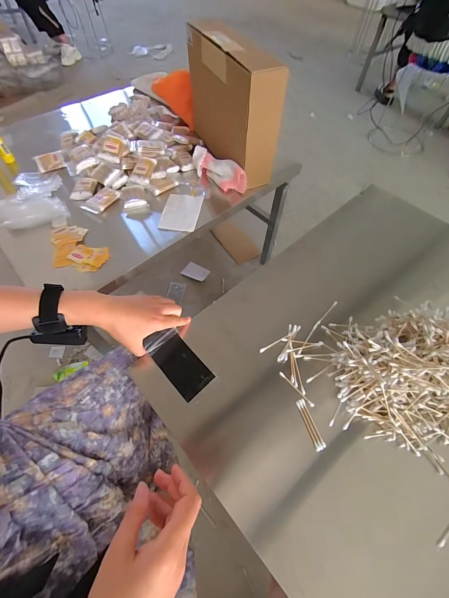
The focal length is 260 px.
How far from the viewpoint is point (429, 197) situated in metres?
1.680

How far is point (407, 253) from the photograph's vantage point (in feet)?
2.556

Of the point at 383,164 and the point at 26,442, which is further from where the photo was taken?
the point at 383,164

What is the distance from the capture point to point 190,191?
706 mm

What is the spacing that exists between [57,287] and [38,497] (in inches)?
10.43

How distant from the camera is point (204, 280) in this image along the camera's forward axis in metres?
1.129

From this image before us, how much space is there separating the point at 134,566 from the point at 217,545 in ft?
2.297

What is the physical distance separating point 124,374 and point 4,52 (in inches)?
106.91

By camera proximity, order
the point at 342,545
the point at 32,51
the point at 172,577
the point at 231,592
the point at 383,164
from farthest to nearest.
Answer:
the point at 32,51
the point at 383,164
the point at 231,592
the point at 342,545
the point at 172,577

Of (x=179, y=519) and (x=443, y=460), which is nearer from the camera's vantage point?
(x=179, y=519)

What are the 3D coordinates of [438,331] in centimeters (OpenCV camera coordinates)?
(33.3, 5.0, 40.6)

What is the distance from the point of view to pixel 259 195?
751mm

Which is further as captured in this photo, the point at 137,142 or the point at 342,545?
the point at 137,142

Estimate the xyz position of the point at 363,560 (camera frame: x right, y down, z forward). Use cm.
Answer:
(18.0, 33.7, 33.6)

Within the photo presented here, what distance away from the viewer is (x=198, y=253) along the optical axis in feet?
4.134

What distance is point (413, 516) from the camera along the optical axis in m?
0.355

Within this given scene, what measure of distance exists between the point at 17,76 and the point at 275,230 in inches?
91.34

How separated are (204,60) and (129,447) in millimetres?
873

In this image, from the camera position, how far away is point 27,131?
2.734ft

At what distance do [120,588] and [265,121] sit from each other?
30.44 inches

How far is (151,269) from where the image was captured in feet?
3.771

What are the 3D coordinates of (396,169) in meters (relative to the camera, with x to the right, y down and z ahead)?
(1.095, -0.826, 1.660)

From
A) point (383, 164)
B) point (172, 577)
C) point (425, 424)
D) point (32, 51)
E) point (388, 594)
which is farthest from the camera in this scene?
point (32, 51)
